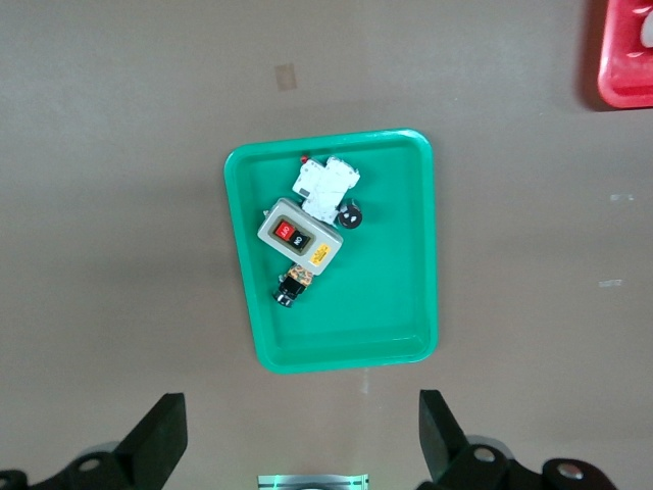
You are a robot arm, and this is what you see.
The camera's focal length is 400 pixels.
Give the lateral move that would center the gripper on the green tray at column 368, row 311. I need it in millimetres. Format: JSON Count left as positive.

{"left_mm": -67}

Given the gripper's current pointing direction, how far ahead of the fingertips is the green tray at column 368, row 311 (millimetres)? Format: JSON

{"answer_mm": 418}

